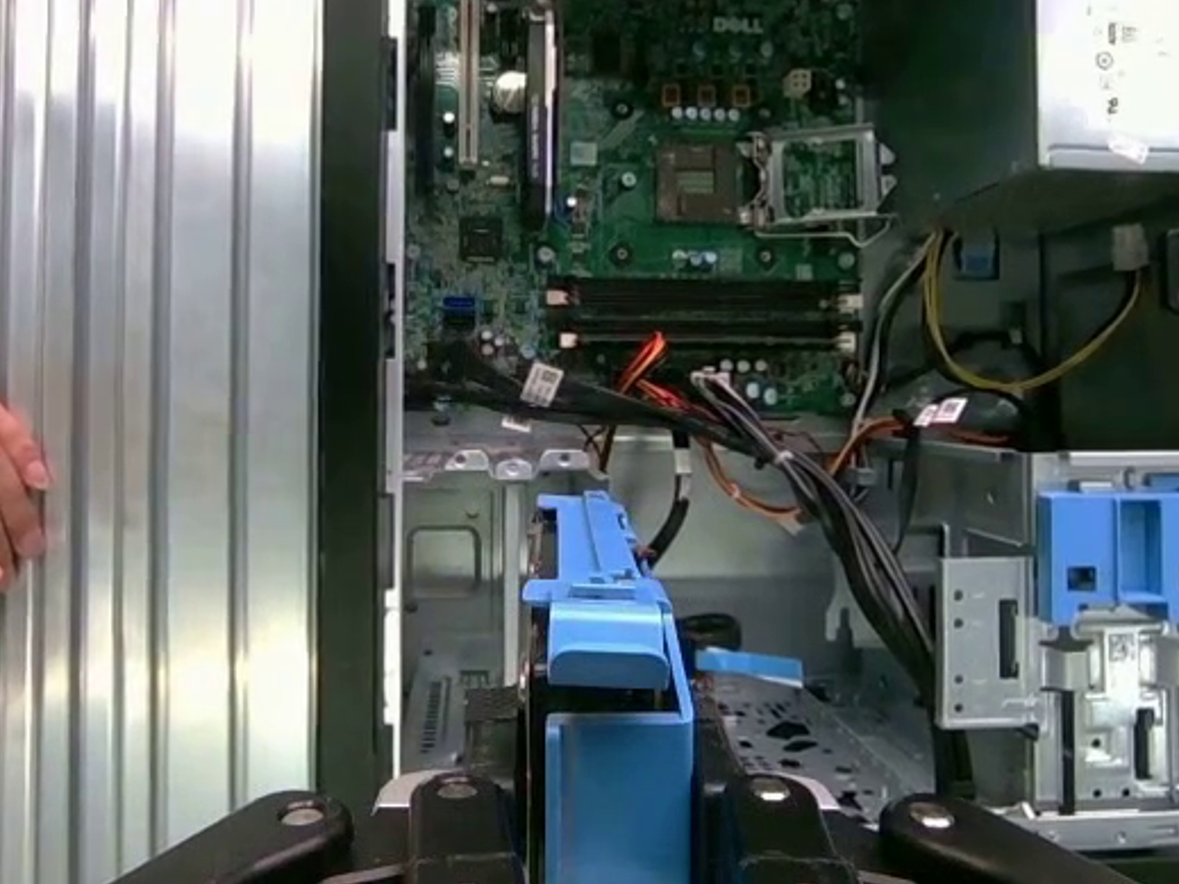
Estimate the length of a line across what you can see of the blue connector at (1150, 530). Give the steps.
True size: about 4.8 cm
Edges: (1149, 481), (1152, 615)
Size in the image = sqrt((1152 - 1149)^2 + (615 - 481)^2) = 134 px
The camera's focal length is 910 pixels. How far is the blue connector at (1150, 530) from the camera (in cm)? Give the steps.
Depth = focal length * true size / size in the image = 910 * 4.8 / 134 = 32.6 cm
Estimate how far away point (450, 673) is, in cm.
45.8
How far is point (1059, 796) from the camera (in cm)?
32.3
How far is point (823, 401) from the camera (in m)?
0.467
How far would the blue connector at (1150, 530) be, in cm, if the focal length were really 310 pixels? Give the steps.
Depth = focal length * true size / size in the image = 310 * 4.8 / 134 = 11.1 cm
